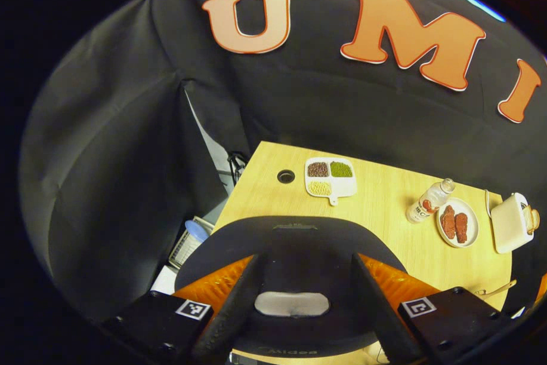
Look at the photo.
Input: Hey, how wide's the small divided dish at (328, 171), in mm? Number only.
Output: 163
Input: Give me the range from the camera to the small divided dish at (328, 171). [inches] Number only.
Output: 24.4
